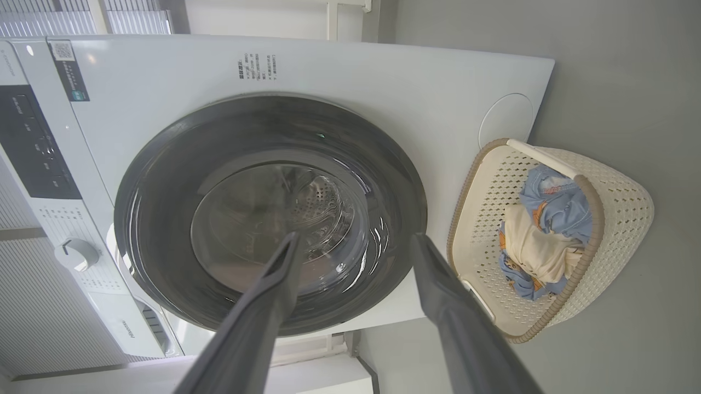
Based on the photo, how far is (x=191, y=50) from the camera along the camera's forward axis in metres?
0.319

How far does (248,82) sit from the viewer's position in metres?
0.349

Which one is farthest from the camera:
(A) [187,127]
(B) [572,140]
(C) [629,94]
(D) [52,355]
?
(D) [52,355]

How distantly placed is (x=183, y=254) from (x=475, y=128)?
0.528 m

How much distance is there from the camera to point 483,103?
433 mm

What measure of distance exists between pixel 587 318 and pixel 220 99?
64.1cm

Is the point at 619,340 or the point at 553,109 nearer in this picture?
the point at 619,340

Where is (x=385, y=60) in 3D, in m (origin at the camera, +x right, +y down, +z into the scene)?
(0.050, -0.219, 0.369)

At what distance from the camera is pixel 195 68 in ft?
1.078

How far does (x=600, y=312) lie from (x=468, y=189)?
285 millimetres

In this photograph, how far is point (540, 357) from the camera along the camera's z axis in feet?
1.732

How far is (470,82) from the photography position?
41.1 cm

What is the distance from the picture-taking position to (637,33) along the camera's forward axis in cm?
33.0

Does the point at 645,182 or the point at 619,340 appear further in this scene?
the point at 619,340

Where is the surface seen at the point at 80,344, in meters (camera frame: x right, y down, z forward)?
(-1.932, 0.903, 1.847)

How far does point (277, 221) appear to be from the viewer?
1.688 feet

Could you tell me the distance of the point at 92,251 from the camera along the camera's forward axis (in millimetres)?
423

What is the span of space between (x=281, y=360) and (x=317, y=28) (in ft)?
6.728

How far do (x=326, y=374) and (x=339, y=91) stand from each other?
1.836 meters

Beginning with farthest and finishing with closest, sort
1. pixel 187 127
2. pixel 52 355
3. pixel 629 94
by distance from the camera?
1. pixel 52 355
2. pixel 629 94
3. pixel 187 127

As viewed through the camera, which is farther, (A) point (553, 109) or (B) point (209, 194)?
(A) point (553, 109)

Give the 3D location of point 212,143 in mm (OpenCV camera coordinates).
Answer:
(-170, -94, 333)

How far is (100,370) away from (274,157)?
2.731 m
